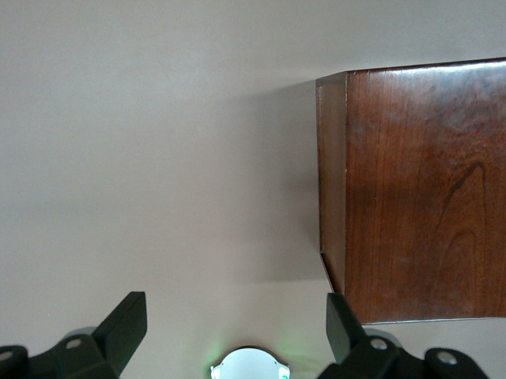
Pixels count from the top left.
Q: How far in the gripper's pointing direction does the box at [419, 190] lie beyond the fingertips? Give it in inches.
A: 8.5
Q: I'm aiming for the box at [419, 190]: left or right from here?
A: right
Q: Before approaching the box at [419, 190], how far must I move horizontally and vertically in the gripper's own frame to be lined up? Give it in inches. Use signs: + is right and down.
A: [8.3, -1.8]
